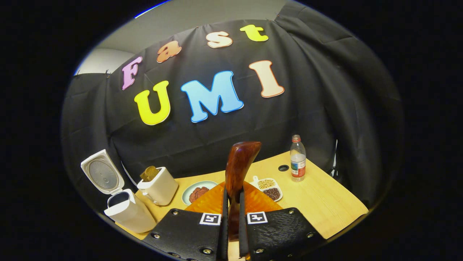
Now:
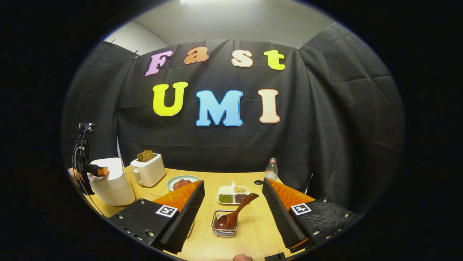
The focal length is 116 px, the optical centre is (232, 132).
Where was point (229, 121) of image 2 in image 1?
[228, 106]
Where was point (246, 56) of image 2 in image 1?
[222, 36]
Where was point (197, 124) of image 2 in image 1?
[193, 121]
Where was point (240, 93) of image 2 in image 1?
[230, 73]
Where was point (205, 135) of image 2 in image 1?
[207, 130]
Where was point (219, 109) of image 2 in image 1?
[212, 97]
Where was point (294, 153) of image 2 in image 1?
[311, 125]
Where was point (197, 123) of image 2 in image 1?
[193, 119]
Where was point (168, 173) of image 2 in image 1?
[180, 184]
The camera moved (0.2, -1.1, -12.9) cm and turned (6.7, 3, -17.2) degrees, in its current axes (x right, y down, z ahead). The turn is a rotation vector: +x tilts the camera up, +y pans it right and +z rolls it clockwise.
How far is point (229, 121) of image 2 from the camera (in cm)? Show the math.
Match in image 1: (228, 106)
Lens distortion: small
With the camera's turn undone = (228, 106) rotated by (-6.7, -3, 17.2) degrees = (228, 119)
Shift in y = 119 - 121 = -2 px, too small to triangulate
Estimated depth ~ 84.2 cm
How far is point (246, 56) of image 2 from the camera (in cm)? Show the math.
Match in image 1: (222, 36)
Lens distortion: too large to triangulate
Estimated depth ~ 82.5 cm
